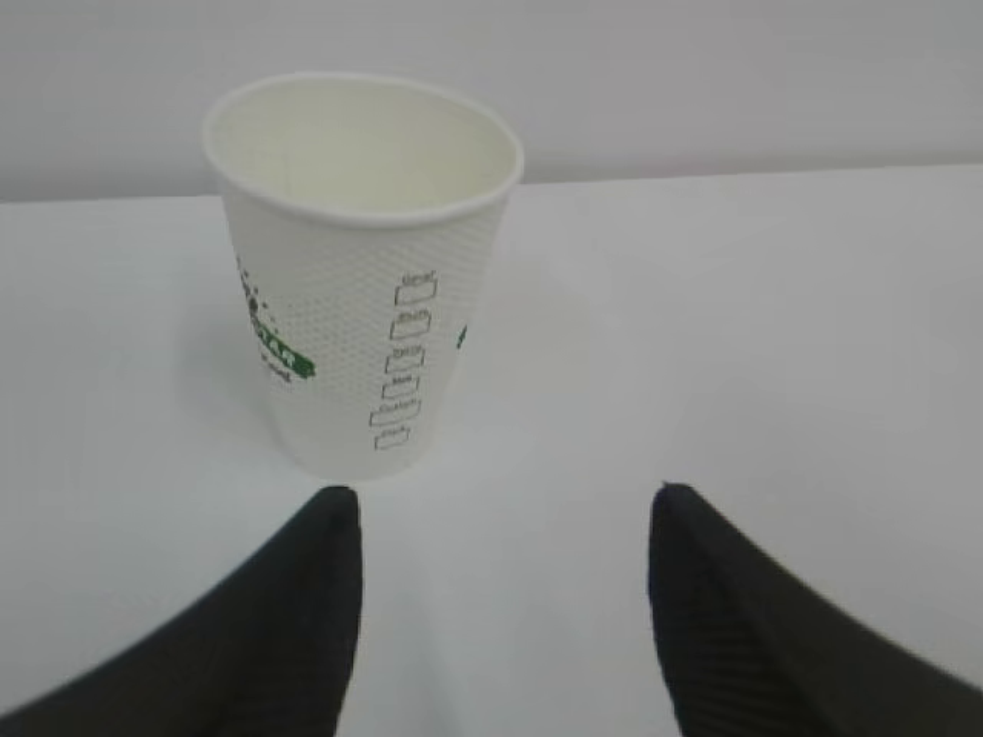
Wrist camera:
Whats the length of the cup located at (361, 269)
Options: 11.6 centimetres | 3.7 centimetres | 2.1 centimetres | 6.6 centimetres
11.6 centimetres
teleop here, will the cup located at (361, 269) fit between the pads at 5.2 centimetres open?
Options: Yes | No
No
